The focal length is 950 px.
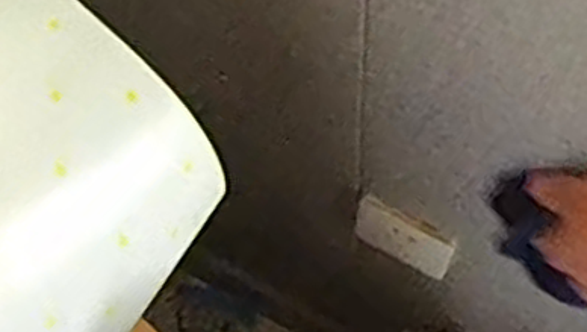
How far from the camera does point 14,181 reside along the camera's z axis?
0.219m

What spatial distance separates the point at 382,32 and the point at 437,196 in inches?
7.84

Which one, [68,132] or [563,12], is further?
[563,12]

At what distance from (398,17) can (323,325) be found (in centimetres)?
71.2

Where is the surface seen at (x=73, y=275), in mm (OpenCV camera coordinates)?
(-52, 26, 230)

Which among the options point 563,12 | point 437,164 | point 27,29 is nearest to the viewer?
point 27,29

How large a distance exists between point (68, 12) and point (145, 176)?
4.4 cm

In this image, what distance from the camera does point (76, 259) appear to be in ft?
0.755

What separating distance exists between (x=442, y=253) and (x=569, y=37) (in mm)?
362

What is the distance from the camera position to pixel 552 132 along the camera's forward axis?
0.539 meters

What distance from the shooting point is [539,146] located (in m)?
0.563

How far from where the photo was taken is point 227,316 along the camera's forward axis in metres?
1.266

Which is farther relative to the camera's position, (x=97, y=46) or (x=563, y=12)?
(x=563, y=12)

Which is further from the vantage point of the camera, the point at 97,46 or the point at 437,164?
the point at 437,164

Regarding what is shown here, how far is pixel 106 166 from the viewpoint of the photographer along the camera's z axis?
0.232m

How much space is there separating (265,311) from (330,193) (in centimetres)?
46.5

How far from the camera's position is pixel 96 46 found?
0.232m

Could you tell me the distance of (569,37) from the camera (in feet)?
1.492

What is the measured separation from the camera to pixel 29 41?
225mm

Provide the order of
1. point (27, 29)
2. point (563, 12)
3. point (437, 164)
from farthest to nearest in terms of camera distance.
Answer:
1. point (437, 164)
2. point (563, 12)
3. point (27, 29)

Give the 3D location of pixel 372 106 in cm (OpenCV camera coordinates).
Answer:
(5.5, -4.1, 65.1)

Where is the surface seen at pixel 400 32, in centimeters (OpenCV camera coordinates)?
(6.2, -7.7, 54.0)

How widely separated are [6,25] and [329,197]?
60.7 centimetres
